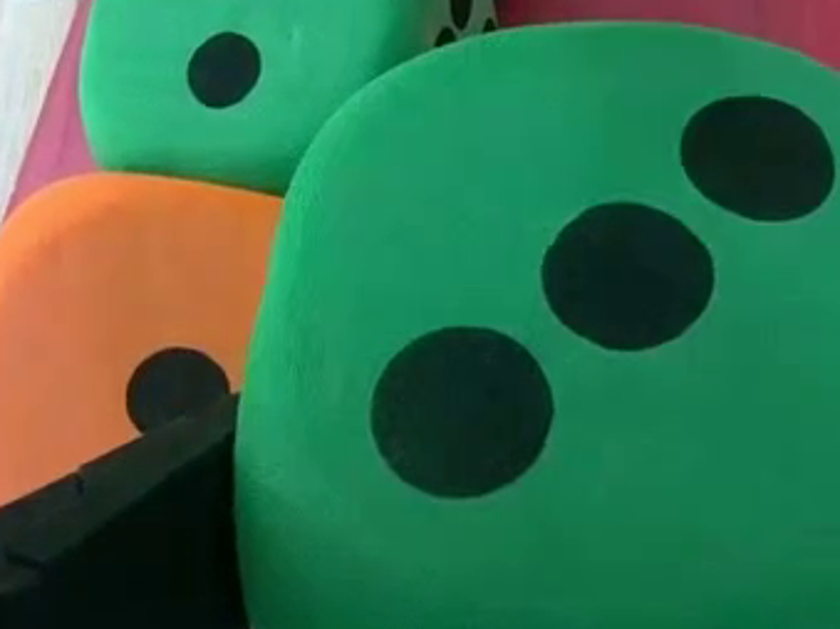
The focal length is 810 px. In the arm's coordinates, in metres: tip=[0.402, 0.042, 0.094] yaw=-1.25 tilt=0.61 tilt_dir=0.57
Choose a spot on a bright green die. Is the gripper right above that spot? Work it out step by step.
Bright green die: pixel (623, 352)
Going straight down, the gripper lands at: (603, 401)
Gap right in the picture ≈ 0.005 m
Gap up in the picture ≈ 0.002 m
Picture right, in the arm's axes = (cos(yaw), sin(yaw)) = (cos(-1.25), sin(-1.25)) = (0.315, -0.949)
Picture up, in the arm's axes = (-sin(yaw), cos(yaw)) = (0.949, 0.315)
Move = gap right · picture right + gap up · picture up = 0.005 · (0.315, -0.949) + 0.002 · (0.949, 0.315) = (0.003, -0.004) m
Goal = tip + move = (0.402, 0.042) + (0.003, -0.004) = (0.405, 0.038) m
Distance to move = √(0.003² + (-0.004)²) = 0.005 m
Lined up (within 0.02 m)? 0.005 < 0.02, so yes
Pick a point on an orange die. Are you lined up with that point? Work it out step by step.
Orange die: pixel (78, 367)
Going straight down, the gripper lands at: (603, 401)
Gap right in the picture ≈ -0.078 m
Gap up in the picture ≈ 0.006 m
Picture right, in the arm's axes = (cos(yaw), sin(yaw)) = (cos(-1.25), sin(-1.25)) = (0.315, -0.949)
Picture up, in the arm's axes = (-sin(yaw), cos(yaw)) = (0.949, 0.315)
Move = gap right · picture right + gap up · picture up = -0.078 · (0.315, -0.949) + 0.006 · (0.949, 0.315) = (-0.019, 0.076) m
Goal = tip + move = (0.402, 0.042) + (-0.019, 0.076) = (0.383, 0.118) m
Distance to move = √((-0.019)² + 0.076²) = 0.078 m
Lined up (within 0.02 m)? 0.078 ≥ 0.02, so no
